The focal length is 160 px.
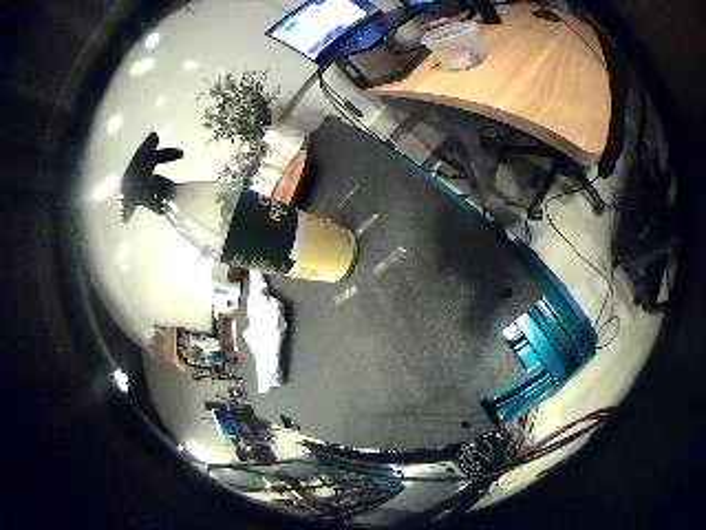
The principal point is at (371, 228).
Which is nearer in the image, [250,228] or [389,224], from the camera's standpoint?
[250,228]

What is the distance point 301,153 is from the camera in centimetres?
44.9

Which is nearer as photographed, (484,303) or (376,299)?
(484,303)

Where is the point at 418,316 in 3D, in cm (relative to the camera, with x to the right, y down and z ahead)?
(4.0, 8.7, 14.0)

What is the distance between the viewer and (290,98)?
0.52 m

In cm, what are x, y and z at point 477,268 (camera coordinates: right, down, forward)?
(8.5, 3.7, 12.2)

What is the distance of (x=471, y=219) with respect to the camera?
5.45 inches

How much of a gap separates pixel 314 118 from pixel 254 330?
76.9cm

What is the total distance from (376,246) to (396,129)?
0.80 meters

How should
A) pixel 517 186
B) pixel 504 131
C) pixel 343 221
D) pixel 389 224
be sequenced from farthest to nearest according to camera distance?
pixel 504 131 > pixel 517 186 > pixel 343 221 > pixel 389 224

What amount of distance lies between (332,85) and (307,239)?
705 mm

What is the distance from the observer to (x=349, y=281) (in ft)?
0.69

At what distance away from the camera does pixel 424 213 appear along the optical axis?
0.569 ft

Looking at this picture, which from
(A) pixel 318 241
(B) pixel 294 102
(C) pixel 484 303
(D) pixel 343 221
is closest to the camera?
(C) pixel 484 303

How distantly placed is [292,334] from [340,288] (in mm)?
175

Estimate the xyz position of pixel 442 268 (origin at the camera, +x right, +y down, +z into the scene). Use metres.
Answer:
(0.061, 0.040, 0.142)

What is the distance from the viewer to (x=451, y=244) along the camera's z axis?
14.4 centimetres

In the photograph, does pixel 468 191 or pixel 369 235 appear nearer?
pixel 369 235

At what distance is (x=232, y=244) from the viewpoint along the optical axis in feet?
0.36

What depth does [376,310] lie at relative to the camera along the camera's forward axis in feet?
0.56

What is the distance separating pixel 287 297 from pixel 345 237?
0.23 m

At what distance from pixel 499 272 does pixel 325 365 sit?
252 millimetres

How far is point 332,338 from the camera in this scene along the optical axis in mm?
196
